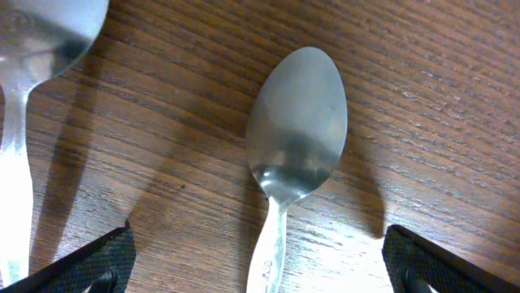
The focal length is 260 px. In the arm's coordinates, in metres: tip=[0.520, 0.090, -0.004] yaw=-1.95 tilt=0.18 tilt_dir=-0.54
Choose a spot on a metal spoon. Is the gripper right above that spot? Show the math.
Metal spoon: at (296, 126)
Spot straight below the gripper: (258, 240)
Offset right in the image ≈ 0.010 m
Offset up in the image ≈ 0.044 m
Image right, in the arm's axes = (cos(yaw), sin(yaw)) = (cos(-1.95), sin(-1.95)) = (-0.370, -0.929)
Image up, in the arm's axes = (-sin(yaw), cos(yaw)) = (0.929, -0.370)
Move = offset right × image right + offset up × image up = 0.010 × (-0.370, -0.929) + 0.044 × (0.929, -0.370) = (0.037, -0.026) m
Target = tip + move = (0.520, 0.090) + (0.037, -0.026) = (0.557, 0.064) m
Distance to move = √(0.037² + (-0.026)²) = 0.045 m
Lined up (within 0.02 m)? 0.045 ≥ 0.02, so no
